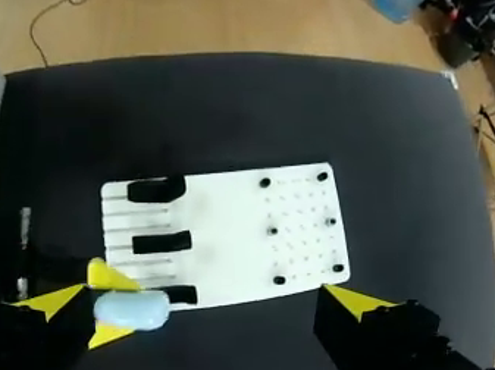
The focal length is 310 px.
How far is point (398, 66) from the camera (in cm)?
47.4
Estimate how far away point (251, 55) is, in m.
0.443
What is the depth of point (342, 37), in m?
1.445
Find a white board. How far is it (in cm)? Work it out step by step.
Pixel: (257, 231)
Opposite edges: (219, 174), (231, 302)
Size in pixels = sqrt((231 - 219)**2 + (302 - 174)**2) = 129 px
Actual size ~ 15.5 cm
Depth = focal length * actual size / size in pixels = 310 * 15.5 / 129 = 37.2 cm
